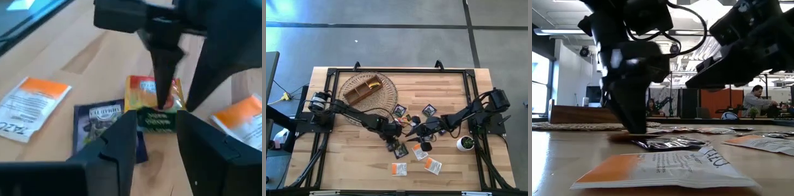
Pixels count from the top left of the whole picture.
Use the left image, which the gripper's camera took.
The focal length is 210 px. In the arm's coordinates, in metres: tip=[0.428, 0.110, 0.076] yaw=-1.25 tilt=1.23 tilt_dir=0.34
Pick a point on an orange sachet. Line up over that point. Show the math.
Orange sachet: at (151, 92)
Where the gripper would land: (158, 185)
Gap right in the picture ≈ -0.001 m
Gap up in the picture ≈ 0.069 m
Picture right, in the arm's axes = (cos(yaw), sin(yaw)) = (cos(-1.25), sin(-1.25)) = (0.315, -0.949)
Picture up, in the arm's axes = (-sin(yaw), cos(yaw)) = (0.949, 0.315)
Move = gap right × picture right + gap up × picture up = -0.001 × (0.315, -0.949) + 0.069 × (0.949, 0.315) = (0.065, 0.023) m
Goal = tip + move = (0.428, 0.110) + (0.065, 0.023) = (0.493, 0.133) m
Distance to move = √(0.065² + 0.023²) = 0.069 m
Already lined up (within 0.02 m)? 0.069 ≥ 0.02, so no
